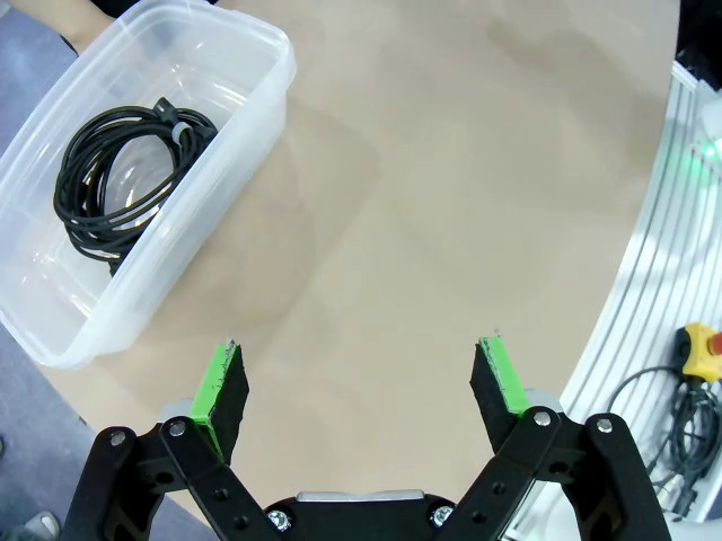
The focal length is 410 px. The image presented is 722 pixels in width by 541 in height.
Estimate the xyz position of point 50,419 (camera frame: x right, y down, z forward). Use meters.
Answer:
(-1.104, 0.508, 1.093)

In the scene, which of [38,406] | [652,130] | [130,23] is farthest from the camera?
[38,406]

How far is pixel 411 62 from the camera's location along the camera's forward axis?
423 millimetres

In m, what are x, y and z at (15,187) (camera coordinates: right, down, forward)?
(-0.341, -0.089, 0.293)

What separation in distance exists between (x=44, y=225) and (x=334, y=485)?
400 mm

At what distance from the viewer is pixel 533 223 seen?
38.9 cm

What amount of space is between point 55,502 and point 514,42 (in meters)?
1.839

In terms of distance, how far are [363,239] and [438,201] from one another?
0.083 meters

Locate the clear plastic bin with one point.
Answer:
[238, 135]

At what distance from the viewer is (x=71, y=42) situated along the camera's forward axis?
394 mm

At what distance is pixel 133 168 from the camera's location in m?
0.377

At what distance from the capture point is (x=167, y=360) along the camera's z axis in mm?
354

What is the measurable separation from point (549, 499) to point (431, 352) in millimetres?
333

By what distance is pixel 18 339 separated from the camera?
0.235m

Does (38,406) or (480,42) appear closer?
(480,42)

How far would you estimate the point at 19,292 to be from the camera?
0.941ft

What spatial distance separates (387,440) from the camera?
34.6 cm

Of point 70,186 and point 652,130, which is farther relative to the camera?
point 652,130
